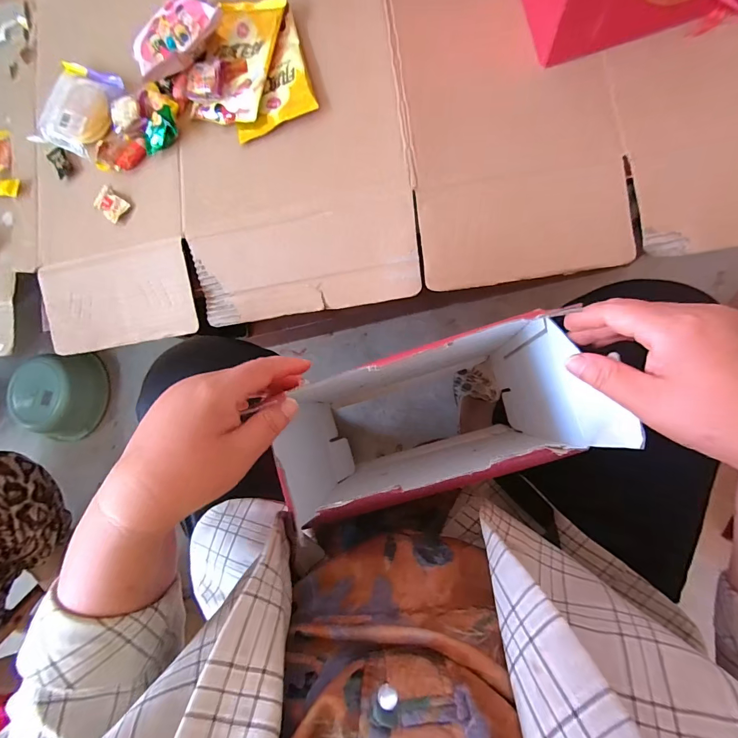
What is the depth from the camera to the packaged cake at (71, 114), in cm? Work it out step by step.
Edge pixels: (96, 70), (62, 149)
Physical span parallel to the image plane ≈ 11.3 cm
Span in the image = √((96 − 62)² + (149 − 70)²) = 86 px
Focal length ≈ 380 px
Depth = focal length × physical span ÷ span in the image = 380 × 11.3 ÷ 86 = 49.9 cm
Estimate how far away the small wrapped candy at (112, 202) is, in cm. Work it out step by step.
Edge pixels: (98, 192), (127, 214)
Physical span parallel to the image plane ≈ 4.7 cm
Span in the image = √((127 − 98)² + (214 − 192)²) = 36 px
Depth = focal length × physical span ÷ span in the image = 380 × 4.7 ÷ 36 = 49.6 cm
